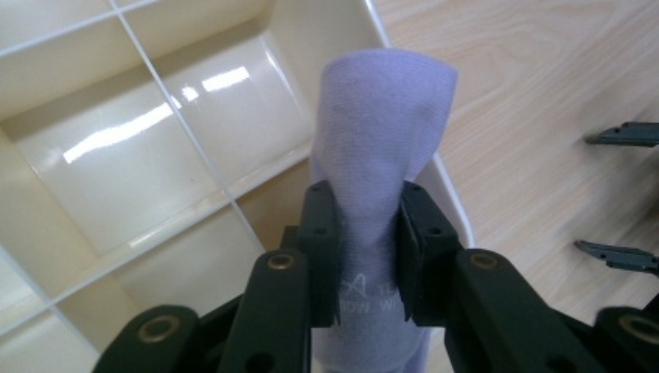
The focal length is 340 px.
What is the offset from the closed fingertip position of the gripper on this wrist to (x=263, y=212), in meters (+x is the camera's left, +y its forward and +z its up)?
(0.041, 0.048, -0.005)

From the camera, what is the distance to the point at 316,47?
0.441 ft

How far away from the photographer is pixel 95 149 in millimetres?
135

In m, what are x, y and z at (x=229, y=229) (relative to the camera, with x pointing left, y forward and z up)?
(0.046, 0.155, -0.020)

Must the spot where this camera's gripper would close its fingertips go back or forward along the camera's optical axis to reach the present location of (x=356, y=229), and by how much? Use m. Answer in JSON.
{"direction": "back", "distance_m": 0.023}

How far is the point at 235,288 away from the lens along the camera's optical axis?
0.158m

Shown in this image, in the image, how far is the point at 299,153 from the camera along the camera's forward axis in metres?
0.153

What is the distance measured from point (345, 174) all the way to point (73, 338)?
135 millimetres

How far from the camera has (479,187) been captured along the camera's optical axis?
0.694 ft

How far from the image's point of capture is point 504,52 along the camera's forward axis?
212 mm

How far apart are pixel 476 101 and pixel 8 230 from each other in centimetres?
22.2

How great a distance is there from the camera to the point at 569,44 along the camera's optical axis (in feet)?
0.765

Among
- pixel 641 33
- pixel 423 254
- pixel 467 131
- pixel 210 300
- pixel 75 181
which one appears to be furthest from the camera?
pixel 641 33

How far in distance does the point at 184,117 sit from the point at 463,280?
0.425 feet

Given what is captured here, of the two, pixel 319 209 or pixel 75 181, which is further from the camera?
pixel 75 181

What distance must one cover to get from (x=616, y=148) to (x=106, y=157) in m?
0.337

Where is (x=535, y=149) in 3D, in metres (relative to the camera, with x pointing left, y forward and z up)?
(-0.139, 0.227, 0.025)

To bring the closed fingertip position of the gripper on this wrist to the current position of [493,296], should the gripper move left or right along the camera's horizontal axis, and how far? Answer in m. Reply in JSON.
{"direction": "right", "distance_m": 0.019}

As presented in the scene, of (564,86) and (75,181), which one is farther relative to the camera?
(564,86)

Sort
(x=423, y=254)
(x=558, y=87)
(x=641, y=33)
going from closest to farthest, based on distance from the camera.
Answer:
(x=423, y=254)
(x=558, y=87)
(x=641, y=33)

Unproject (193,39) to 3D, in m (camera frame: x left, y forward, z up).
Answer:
(0.057, 0.141, 0.062)

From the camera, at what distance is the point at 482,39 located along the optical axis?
20.5 cm

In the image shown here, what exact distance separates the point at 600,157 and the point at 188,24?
0.291 metres

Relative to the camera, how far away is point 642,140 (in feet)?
0.709

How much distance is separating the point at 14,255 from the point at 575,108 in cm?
31.0

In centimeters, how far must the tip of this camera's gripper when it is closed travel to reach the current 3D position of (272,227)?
6.4

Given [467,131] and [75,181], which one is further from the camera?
[467,131]
